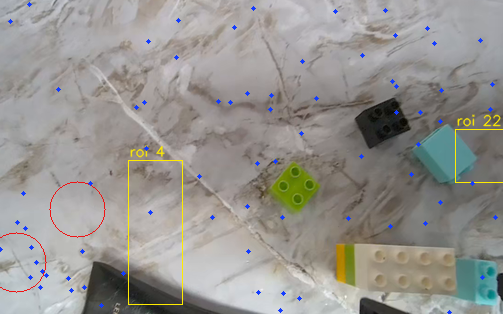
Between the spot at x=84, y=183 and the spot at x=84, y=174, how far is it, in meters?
0.008
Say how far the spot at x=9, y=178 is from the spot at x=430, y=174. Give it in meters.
0.404
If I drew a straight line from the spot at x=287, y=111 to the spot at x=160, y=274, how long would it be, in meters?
0.191
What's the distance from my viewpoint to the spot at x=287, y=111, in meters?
0.323
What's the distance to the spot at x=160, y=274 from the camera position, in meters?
0.271
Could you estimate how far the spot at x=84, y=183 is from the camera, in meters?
0.281
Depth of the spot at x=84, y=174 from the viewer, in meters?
0.283
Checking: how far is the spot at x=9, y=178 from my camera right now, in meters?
0.272
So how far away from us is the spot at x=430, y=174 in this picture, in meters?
0.326
